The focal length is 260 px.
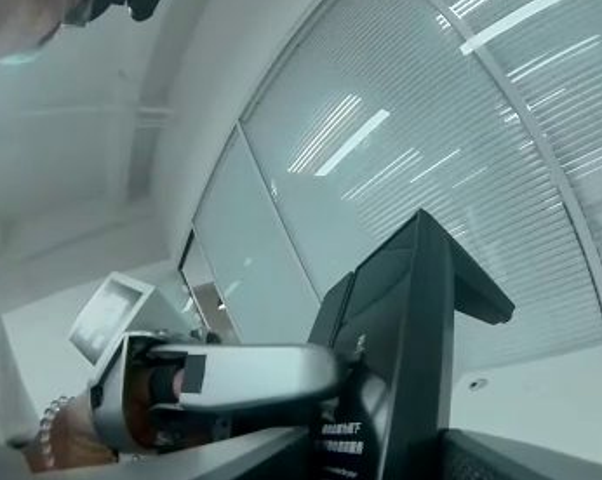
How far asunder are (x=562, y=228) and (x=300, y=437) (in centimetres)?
82.6

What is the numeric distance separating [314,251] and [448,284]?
114.2cm

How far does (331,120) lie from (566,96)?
819 millimetres

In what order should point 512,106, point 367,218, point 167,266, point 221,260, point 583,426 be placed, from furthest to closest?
point 167,266, point 221,260, point 367,218, point 512,106, point 583,426

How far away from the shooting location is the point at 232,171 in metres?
1.69

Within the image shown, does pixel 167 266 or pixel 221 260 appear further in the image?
pixel 167 266

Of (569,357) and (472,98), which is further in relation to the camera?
(472,98)

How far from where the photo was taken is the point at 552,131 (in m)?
0.50

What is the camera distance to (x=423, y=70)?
0.76m

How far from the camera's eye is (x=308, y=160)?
47.04 inches

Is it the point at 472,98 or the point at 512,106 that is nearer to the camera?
the point at 512,106

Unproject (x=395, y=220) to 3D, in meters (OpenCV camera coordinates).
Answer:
(0.331, -0.081, 0.912)

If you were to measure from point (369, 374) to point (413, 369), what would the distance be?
0.76 inches

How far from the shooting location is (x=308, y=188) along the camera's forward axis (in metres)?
1.22

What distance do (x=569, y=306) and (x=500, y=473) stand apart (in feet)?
2.74

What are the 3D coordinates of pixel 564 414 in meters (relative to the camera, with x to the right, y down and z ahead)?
(0.554, 0.358, 0.292)

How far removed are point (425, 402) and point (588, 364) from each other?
2.516 ft

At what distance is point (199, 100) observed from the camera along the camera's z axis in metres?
1.92

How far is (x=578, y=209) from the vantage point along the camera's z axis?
1.458 ft

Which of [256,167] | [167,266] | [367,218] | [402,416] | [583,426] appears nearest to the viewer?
[402,416]

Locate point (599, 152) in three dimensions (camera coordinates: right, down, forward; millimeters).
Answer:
(721, -294, 410)

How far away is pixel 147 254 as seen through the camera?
2.94 metres

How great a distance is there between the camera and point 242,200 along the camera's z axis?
5.386 feet
